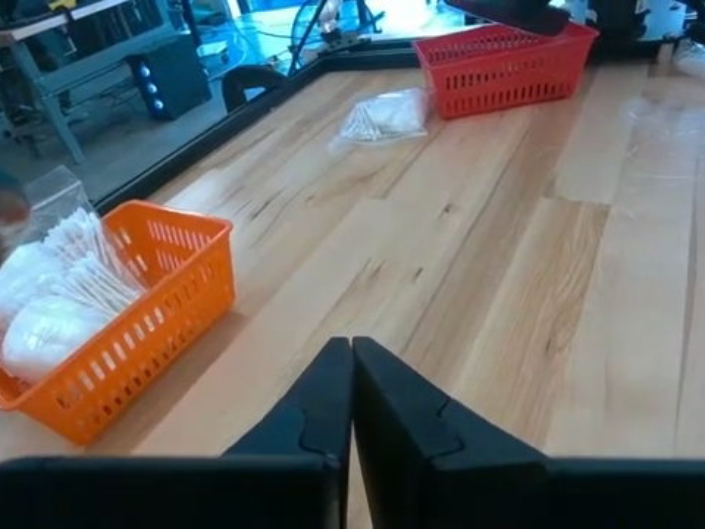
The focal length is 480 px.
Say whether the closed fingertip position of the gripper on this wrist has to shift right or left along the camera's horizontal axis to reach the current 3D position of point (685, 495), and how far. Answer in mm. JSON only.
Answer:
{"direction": "right", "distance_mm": 24}

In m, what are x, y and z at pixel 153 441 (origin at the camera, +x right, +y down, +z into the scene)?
(-0.103, 0.091, 0.236)

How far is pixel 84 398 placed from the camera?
0.227 metres

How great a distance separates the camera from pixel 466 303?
0.915ft

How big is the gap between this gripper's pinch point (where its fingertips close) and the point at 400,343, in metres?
0.157

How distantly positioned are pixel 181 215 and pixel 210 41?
4669 mm

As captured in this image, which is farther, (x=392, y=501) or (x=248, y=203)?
(x=248, y=203)

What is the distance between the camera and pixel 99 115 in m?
3.757

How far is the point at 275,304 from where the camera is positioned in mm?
306

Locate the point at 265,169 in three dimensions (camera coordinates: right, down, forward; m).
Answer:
(-0.089, -0.096, 0.477)

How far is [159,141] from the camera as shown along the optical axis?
3220 millimetres

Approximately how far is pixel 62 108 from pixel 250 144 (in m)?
3.774

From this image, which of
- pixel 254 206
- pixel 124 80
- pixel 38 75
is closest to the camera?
pixel 254 206

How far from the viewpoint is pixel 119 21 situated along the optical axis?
3332mm

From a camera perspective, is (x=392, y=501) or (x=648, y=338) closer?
(x=392, y=501)

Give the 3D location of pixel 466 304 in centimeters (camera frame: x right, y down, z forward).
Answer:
(6.4, 2.3, 27.8)

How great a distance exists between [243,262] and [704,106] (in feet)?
1.311

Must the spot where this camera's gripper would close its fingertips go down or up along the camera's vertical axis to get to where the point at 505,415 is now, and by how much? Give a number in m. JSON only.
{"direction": "down", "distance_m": 0.048}

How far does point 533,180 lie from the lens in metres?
0.372

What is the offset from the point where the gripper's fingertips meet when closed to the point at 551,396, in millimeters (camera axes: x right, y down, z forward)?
(89, 40, 114)

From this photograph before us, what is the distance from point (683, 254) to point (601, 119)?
0.638ft

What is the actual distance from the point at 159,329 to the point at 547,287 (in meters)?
0.220

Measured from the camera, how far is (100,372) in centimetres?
23.1

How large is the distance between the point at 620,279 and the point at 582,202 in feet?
0.272

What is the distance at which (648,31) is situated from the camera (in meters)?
0.522

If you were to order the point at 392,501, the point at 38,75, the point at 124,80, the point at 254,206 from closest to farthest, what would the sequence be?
the point at 392,501 < the point at 254,206 < the point at 38,75 < the point at 124,80

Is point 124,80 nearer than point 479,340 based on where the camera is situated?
No
